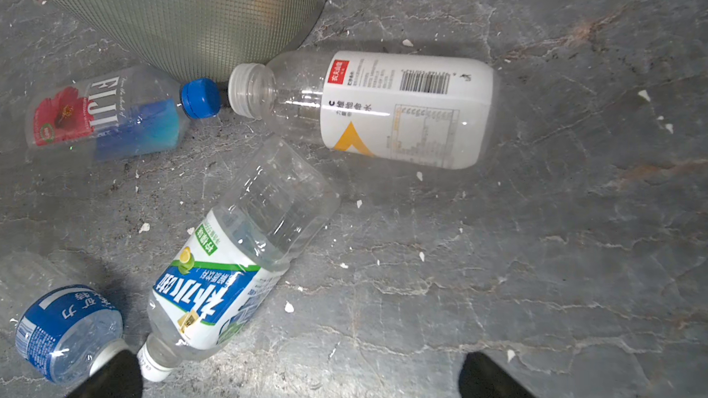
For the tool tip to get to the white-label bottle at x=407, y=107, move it 6.0 cm to the right, 3.4 cm up and 13.5 cm forward.
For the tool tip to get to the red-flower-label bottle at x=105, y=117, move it 16.6 cm to the left, 0.9 cm up and 19.7 cm forward.
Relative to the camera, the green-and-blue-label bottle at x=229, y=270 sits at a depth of 22.2 cm.
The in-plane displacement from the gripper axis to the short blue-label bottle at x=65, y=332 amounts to 19.0 cm to the left and 12.9 cm down.
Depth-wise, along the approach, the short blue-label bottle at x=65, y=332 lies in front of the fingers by 11.7 cm.
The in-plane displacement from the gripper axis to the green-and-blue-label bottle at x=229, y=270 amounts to 5.3 cm to the left and 6.3 cm down.
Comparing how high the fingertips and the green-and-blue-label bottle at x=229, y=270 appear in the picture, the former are lower.
